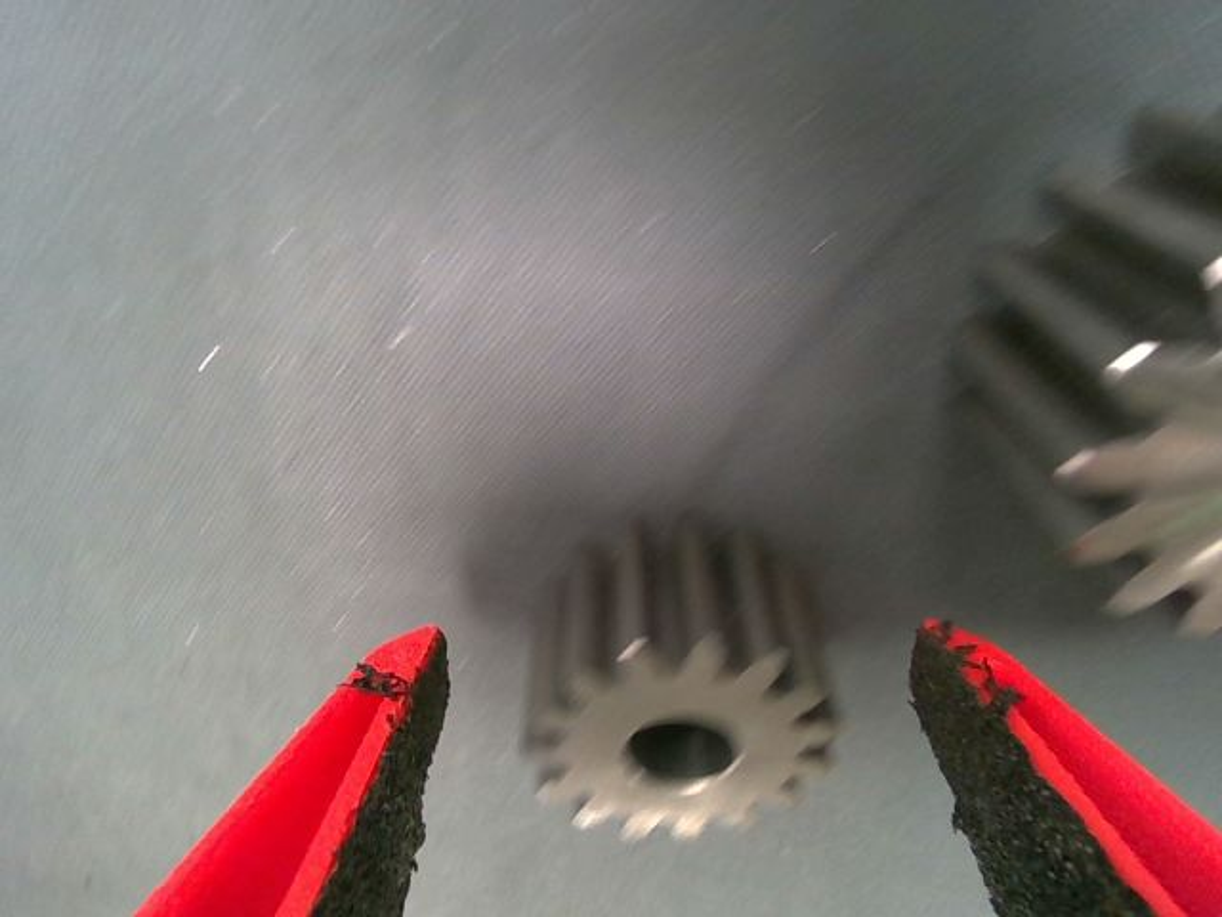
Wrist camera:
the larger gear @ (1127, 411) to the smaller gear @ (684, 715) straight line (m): 0.057
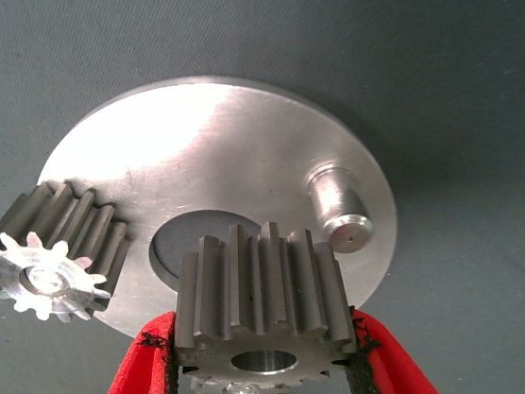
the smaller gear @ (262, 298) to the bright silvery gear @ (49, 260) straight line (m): 0.067
